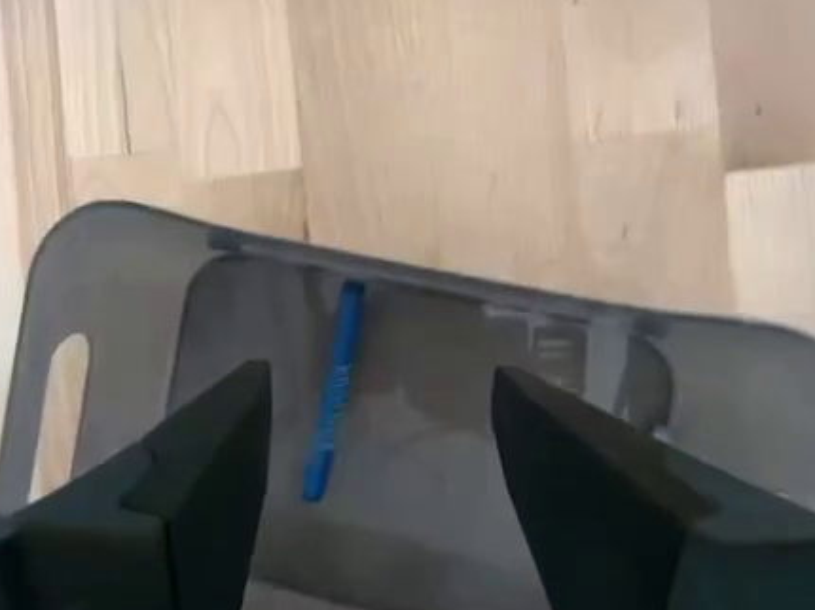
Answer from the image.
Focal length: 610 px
Q1. If the robot shifts sideways to the camera's right, does it go away from or toward the smoky grey bin at column 789, row 421?
A1. toward

Q2. To get the smoky grey bin at column 789, row 421 out of the picture by the shortest sideways route, do I slide it right or left?
A2. right

